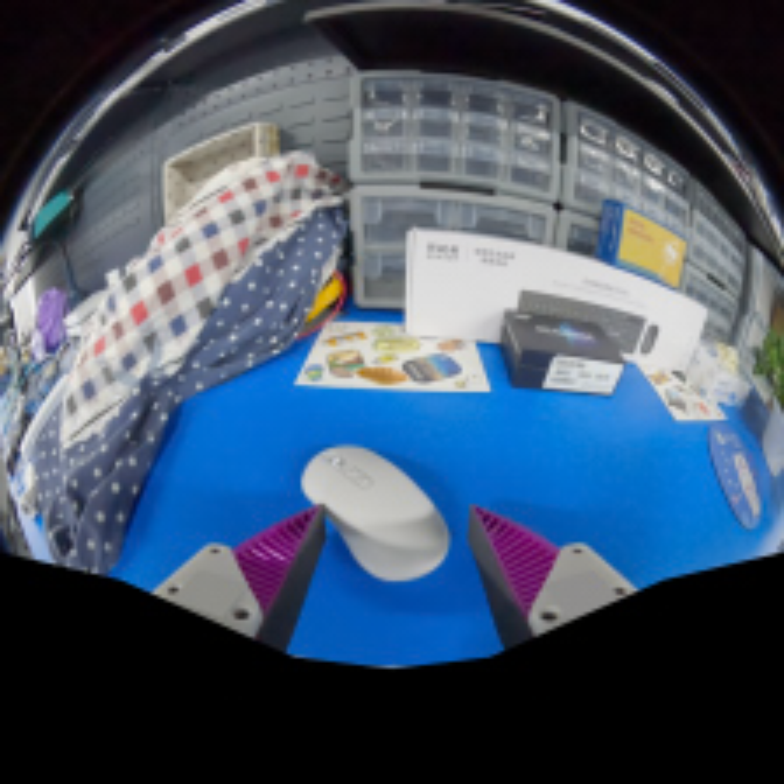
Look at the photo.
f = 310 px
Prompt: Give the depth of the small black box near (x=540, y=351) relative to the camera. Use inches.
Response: I'd estimate 11.4 inches.

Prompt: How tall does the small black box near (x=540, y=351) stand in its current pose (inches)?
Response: It's 2.1 inches tall.

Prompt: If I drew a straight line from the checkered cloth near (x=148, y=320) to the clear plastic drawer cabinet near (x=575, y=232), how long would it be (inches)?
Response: Just about 21.1 inches.

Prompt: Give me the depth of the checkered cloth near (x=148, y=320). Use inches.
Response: Maybe 9.0 inches.

